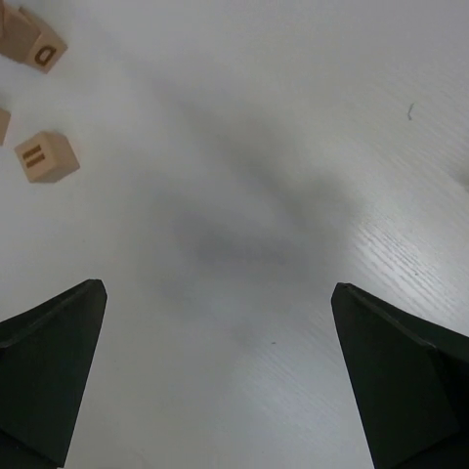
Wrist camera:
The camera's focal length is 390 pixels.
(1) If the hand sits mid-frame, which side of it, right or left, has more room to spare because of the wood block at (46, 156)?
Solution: right
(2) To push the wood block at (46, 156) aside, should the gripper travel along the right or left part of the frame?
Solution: left
